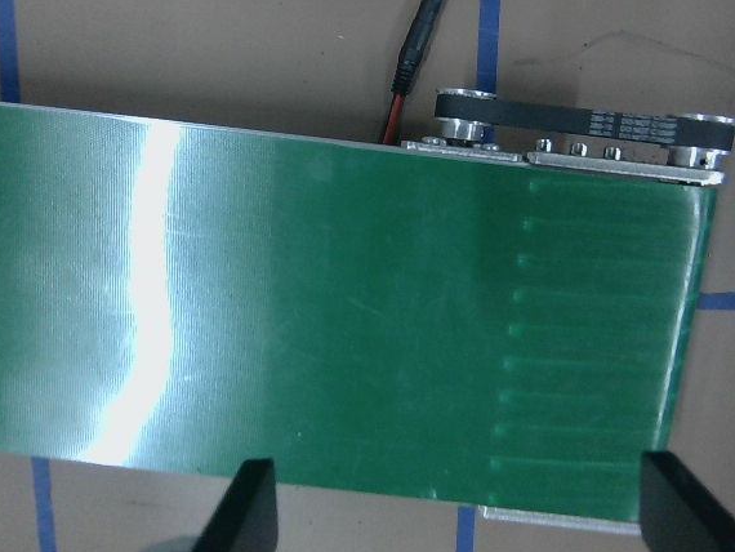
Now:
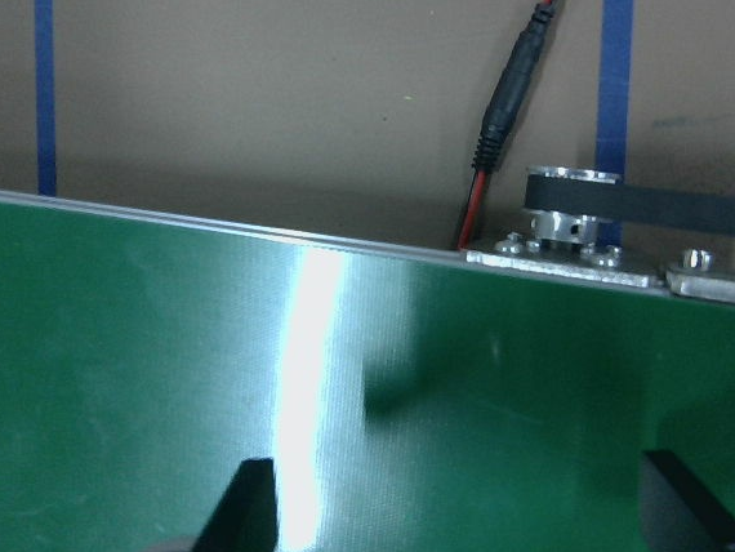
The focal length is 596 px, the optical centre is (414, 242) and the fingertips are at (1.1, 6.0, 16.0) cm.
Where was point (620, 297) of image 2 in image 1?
[501, 168]
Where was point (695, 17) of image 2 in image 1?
out of view
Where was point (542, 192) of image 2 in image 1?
[447, 106]
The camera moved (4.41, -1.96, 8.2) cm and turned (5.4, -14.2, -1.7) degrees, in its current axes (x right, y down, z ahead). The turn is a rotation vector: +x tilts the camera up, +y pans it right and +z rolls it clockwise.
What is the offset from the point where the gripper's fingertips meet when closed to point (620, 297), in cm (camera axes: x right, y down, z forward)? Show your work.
In image 1: (501, 168)
Lens distortion: small
Without the rotation = (501, 168) rotated by (-5.4, 14.2, 1.7) degrees = (661, 227)
Parallax in y = 227 - 297 = -70 px
Pixels from centre = 227 - 242 = -15 px
Depth = (focal length * move down - pixels from centre * move ahead) / parallax = (596 * (-1.96) - (-15) * 8.2) / (-70) = (-1168.16 - (-123)) / (-70) = -1045.16 / (-70) = 14.9 cm
Right of the camera = (x - centre x) * depth / focal length = (620 - 414) * 14.9 / 596 = 5.2 cm
Down from the camera = (y - centre y) * depth / focal length = (297 - 242) * 14.9 / 596 = 1.4 cm
Offset = (right, down, depth) - fingertips = (5.2, 1.4, 14.9) - (1.1, 6.0, 16.0) = (4.1, -4.6, -1.1) cm
Between the fingers? no
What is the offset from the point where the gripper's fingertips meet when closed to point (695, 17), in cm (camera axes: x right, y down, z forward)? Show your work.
In image 1: out of view, so can't triangulate
Depth ~ 19.7 cm
Right of the camera = (x - centre x) * depth / focal length = (695 - 414) * 19.7 / 596 = 9.3 cm
Down from the camera = (y - centre y) * depth / focal length = (17 - 242) * 19.7 / 596 = -7.4 cm
Offset = (right, down, depth) - fingertips = (9.3, -7.4, 19.7) - (1.1, 6.0, 16.0) = (8.2, -13.4, 3.7) cm
Between the fingers? no
